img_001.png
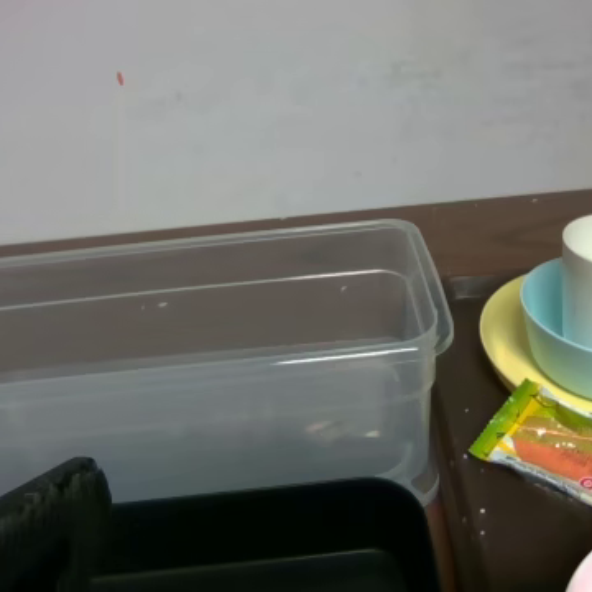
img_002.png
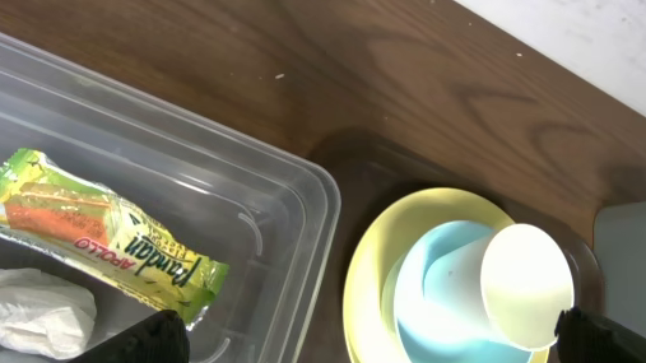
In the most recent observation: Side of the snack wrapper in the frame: left.
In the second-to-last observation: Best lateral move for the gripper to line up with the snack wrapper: right.
